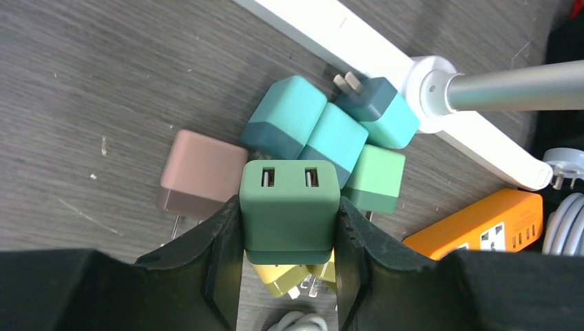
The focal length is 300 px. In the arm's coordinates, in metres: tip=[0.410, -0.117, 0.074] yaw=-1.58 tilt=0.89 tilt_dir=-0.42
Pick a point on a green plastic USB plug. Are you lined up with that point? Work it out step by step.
Green plastic USB plug: at (288, 191)
Where the gripper would land if it went straight down: (286, 203)
Error right in the image: about -0.012 m
Error up in the image: about 0.011 m
Image right, in the arm's axes = (cos(yaw), sin(yaw)) = (cos(-1.58), sin(-1.58)) = (-0.009, -1.000)
Image up, in the arm's axes = (-sin(yaw), cos(yaw)) = (1.000, -0.009)
Move = error right * image right + error up * image up = -0.012 * (-0.009, -1.000) + 0.011 * (1.000, -0.009) = (0.011, 0.012) m
Target = tip + move = (0.410, -0.117) + (0.011, 0.012) = (0.421, -0.105) m
Distance to move = sqrt(0.011^2 + 0.012^2) = 0.016 m
Lined up (within 0.02 m)? 0.016 < 0.02, so yes
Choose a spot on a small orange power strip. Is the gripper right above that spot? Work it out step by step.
Small orange power strip: at (497, 225)
Where the gripper would land if it went straight down: (286, 203)
Error right in the image: about 0.217 m
Error up in the image: about -0.044 m
Image right, in the arm's axes = (cos(yaw), sin(yaw)) = (cos(-1.58), sin(-1.58)) = (-0.009, -1.000)
Image up, in the arm's axes = (-sin(yaw), cos(yaw)) = (1.000, -0.009)
Move = error right * image right + error up * image up = 0.217 * (-0.009, -1.000) + (-0.044) * (1.000, -0.009) = (-0.046, -0.217) m
Target = tip + move = (0.410, -0.117) + (-0.046, -0.217) = (0.364, -0.334) m
Distance to move = sqrt((-0.046)^2 + (-0.217)^2) = 0.222 m
Lined up (within 0.02 m)? 0.222 >= 0.02, so no
